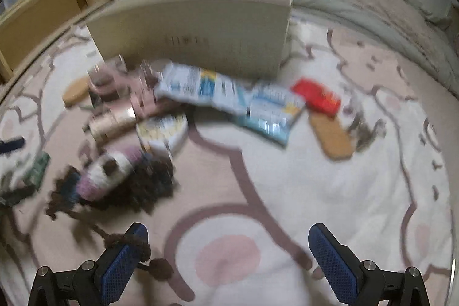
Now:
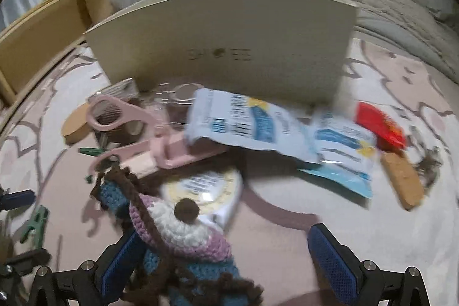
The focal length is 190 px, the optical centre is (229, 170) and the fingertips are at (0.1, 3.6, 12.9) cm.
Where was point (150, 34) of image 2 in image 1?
[136, 24]
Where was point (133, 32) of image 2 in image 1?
[123, 22]
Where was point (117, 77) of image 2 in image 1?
[109, 55]
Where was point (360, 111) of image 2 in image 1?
[300, 83]
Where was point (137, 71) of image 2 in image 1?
[125, 51]
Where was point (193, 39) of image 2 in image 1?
[168, 29]
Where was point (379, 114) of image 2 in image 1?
[318, 87]
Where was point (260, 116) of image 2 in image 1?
[208, 82]
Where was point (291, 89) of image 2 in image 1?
[241, 66]
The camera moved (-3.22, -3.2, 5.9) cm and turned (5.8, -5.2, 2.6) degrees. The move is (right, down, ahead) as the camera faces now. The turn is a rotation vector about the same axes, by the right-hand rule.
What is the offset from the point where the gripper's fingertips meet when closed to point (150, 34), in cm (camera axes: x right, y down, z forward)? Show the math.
Match in image 1: (136, 24)
Lens distortion: too large to triangulate
Depth: about 14.3 cm
Right of the camera: about -8.0 cm
Down from the camera: about -13.7 cm
Offset = (right, down, depth) - fingertips = (-8.0, -13.7, 14.3) - (0.1, 3.6, 12.9) = (-8.1, -17.3, 1.4) cm
Between the fingers? no
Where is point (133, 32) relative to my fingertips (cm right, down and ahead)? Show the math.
Match in image 1: (123, 22)
Lens distortion: too large to triangulate
Depth: about 14.1 cm
Right of the camera: about -10.1 cm
Down from the camera: about -14.5 cm
Offset = (right, down, depth) - fingertips = (-10.1, -14.5, 14.1) - (0.1, 3.6, 12.9) = (-10.2, -18.1, 1.2) cm
Between the fingers? no
